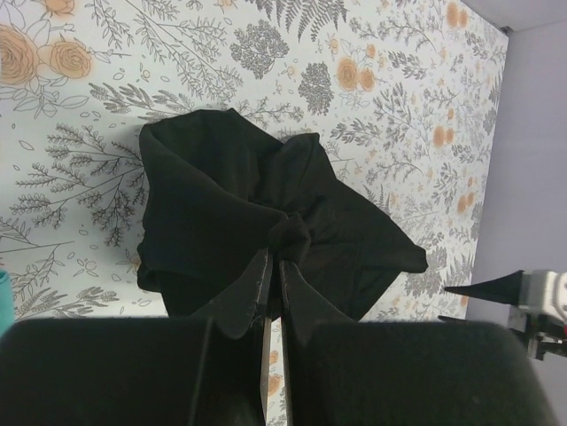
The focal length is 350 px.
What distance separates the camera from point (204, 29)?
0.321 metres

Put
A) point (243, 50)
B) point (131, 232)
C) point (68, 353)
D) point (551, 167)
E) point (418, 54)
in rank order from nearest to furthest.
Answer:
point (68, 353) → point (131, 232) → point (243, 50) → point (418, 54) → point (551, 167)

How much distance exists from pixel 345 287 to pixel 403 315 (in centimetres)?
21.4

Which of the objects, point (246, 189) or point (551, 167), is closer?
point (246, 189)

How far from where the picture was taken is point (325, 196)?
17.16 inches

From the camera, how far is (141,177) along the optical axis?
0.306m

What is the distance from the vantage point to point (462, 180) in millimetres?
702

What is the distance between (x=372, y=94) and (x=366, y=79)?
0.94 inches

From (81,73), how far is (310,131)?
9.80 inches

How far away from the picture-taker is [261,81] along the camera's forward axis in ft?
1.208

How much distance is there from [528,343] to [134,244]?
1.302ft

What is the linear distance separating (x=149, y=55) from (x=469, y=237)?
2.418 ft

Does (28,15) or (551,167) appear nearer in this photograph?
(28,15)

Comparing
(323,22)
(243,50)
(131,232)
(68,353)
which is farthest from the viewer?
(323,22)

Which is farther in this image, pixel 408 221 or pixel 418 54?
pixel 408 221

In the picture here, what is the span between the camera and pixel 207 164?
315 millimetres

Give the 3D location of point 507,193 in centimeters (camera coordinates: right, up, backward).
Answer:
(52.6, 5.3, -78.3)

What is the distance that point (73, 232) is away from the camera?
279 millimetres

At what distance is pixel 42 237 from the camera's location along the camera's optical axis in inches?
10.50

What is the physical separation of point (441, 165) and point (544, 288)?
14.97 inches

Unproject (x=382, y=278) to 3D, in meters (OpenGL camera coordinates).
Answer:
(0.173, -0.101, -0.567)

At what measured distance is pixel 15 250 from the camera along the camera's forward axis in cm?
25.7

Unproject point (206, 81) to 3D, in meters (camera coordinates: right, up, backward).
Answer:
(-0.067, 0.129, -0.331)
